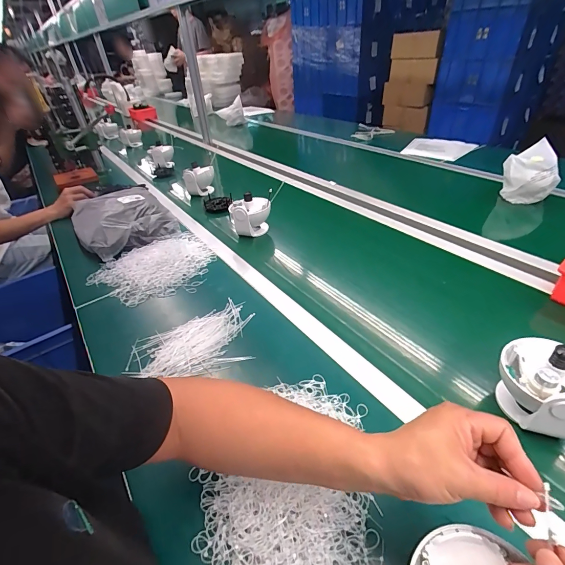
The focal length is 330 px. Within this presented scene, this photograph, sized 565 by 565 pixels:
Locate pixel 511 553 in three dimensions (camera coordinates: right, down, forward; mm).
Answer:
(199, 236, 284)

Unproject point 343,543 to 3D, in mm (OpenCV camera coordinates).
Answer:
(65, 278, 347)

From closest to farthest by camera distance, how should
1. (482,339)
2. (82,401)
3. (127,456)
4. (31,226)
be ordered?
(82,401)
(127,456)
(482,339)
(31,226)

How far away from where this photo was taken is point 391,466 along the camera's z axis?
0.898 ft

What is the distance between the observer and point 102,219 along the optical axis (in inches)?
33.83

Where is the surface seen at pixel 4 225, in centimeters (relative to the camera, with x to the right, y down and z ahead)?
(-85.6, -17.6, 100.3)

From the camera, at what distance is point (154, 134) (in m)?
2.257

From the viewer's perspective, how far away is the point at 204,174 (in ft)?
3.791

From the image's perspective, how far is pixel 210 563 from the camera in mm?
350

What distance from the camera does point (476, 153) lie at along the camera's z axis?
2172 millimetres

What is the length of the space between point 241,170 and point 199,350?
95.1 cm

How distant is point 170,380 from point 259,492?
0.546 ft

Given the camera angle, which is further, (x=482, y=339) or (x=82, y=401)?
(x=482, y=339)

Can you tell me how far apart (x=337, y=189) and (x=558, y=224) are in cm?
67.7

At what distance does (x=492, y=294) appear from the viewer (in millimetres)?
800

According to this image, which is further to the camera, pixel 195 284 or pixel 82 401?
pixel 195 284

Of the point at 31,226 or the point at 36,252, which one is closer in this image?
the point at 31,226

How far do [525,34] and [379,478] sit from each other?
9.256 feet

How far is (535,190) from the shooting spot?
0.918 meters

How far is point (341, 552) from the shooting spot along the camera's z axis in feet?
1.119

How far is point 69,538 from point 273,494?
0.705 ft

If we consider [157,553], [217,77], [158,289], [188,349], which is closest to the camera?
[157,553]

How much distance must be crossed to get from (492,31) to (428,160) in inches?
59.09
